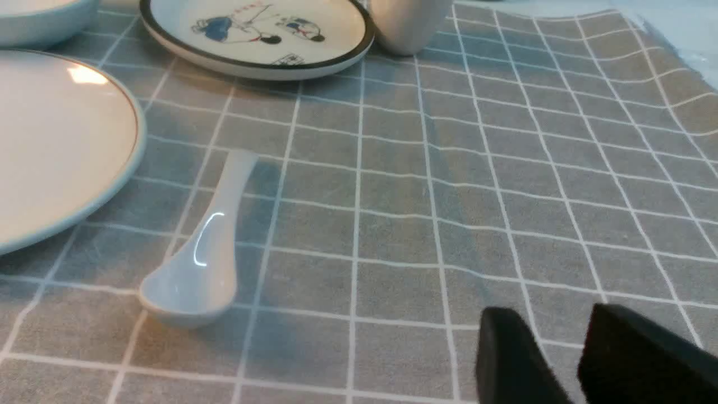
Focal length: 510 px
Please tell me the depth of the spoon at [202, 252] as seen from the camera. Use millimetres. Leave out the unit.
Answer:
252
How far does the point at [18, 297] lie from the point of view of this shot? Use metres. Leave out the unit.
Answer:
0.230
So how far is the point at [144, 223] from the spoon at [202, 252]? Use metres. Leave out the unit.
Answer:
0.045
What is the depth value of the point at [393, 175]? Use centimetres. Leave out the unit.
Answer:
33.7
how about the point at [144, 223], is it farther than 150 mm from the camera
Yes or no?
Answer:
Yes
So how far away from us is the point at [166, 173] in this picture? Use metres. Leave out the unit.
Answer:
0.302
